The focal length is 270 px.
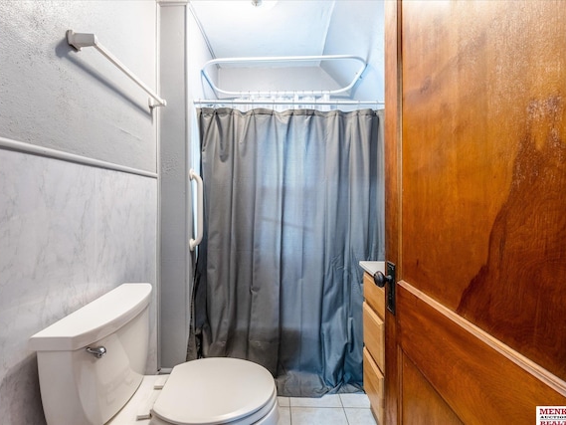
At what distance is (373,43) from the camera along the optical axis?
151 cm

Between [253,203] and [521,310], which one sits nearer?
[521,310]

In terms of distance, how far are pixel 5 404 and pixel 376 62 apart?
2027mm

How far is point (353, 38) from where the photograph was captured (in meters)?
1.64

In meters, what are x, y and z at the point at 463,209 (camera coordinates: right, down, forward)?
(0.32, -0.01, 0.46)

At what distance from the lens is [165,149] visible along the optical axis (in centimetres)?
147

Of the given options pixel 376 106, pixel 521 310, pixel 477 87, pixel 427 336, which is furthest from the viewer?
pixel 376 106

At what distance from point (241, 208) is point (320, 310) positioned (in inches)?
30.9

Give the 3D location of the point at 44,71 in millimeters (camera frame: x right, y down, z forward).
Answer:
(-637, -377, 726)

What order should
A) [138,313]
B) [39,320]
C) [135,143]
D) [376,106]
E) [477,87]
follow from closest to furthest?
[477,87], [39,320], [138,313], [135,143], [376,106]

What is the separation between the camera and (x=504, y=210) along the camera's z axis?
0.38 m

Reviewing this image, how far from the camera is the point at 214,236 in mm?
1605

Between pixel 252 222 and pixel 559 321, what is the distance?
1414 mm

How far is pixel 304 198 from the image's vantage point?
63.3 inches

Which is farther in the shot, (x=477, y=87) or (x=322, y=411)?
(x=322, y=411)

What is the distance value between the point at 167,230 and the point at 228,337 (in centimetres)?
73

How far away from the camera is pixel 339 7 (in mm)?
1527

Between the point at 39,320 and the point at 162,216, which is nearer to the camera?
the point at 39,320

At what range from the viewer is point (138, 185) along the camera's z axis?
1209 mm

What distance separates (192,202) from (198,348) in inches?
33.8

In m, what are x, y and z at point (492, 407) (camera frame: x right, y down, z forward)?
(0.31, 0.29, 0.39)

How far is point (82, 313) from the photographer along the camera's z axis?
0.78 meters

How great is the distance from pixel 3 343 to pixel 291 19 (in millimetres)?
1974
